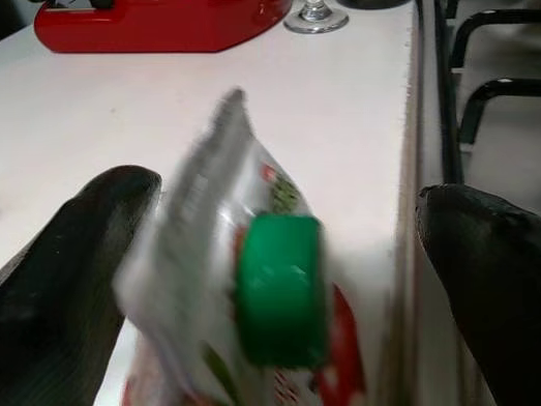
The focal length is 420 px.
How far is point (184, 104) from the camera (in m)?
0.320
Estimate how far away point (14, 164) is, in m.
0.280
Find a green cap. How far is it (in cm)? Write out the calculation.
Position in the image: (281, 291)
Endpoints: (275, 215), (285, 367)
Apparent span = √((285 - 275)² + (367 - 215)²) = 152 px
Real span ≈ 3.2 cm
Distance = focal length · real span / apparent span = 420 · 3.2 / 152 = 8.8 cm
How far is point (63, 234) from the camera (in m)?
0.067
